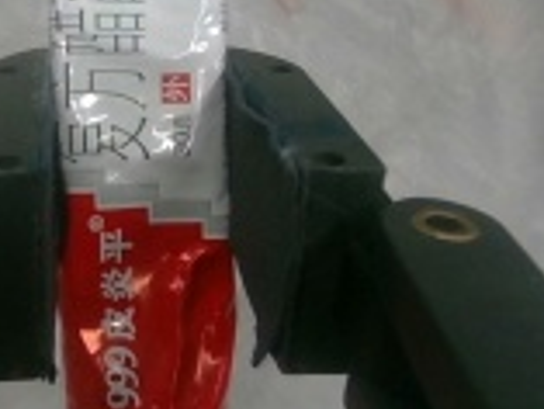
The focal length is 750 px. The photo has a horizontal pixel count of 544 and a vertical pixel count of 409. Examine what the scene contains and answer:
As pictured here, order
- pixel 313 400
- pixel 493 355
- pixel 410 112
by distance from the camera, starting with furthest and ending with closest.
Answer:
pixel 410 112 > pixel 313 400 > pixel 493 355

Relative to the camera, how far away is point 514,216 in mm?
190

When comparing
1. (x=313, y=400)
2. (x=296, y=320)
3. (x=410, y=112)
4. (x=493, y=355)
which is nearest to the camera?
(x=493, y=355)

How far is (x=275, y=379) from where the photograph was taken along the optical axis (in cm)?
15.8

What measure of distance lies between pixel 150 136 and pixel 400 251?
3.4cm

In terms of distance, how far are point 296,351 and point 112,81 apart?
3.8 cm

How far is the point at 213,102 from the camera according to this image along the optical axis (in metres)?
0.10

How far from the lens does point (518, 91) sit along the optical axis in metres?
0.21

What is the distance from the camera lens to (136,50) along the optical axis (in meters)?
0.09

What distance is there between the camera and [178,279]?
9.3 centimetres

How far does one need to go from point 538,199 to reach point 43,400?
12.3cm

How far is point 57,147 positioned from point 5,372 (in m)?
0.03

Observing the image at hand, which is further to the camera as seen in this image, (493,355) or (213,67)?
(213,67)

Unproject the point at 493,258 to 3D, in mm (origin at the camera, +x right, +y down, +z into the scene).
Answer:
(21, 5, 80)

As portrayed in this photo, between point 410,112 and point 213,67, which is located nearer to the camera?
point 213,67

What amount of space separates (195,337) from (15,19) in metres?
0.11

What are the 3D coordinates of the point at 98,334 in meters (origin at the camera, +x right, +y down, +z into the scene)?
(-0.022, 0.016, 0.093)

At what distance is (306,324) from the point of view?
0.285 feet

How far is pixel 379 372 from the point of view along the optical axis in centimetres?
8.2

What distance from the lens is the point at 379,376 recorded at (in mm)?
82

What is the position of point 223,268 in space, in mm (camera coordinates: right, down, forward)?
(-6, 8, 96)
